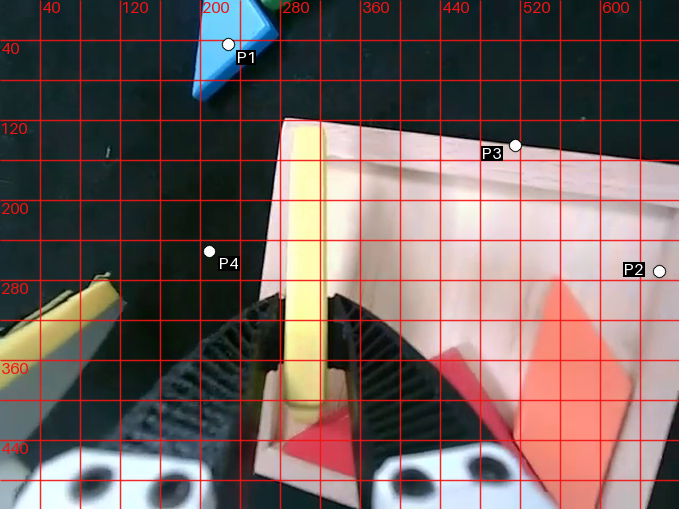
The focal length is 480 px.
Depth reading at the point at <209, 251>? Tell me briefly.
It's 7.1 in away.
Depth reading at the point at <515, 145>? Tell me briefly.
About 5.7 in from the camera.
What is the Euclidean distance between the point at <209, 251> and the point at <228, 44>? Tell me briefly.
2.9 in or so.
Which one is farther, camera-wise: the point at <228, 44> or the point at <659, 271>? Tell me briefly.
the point at <228, 44>
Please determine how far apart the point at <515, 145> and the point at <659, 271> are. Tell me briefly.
roughly 2.1 in
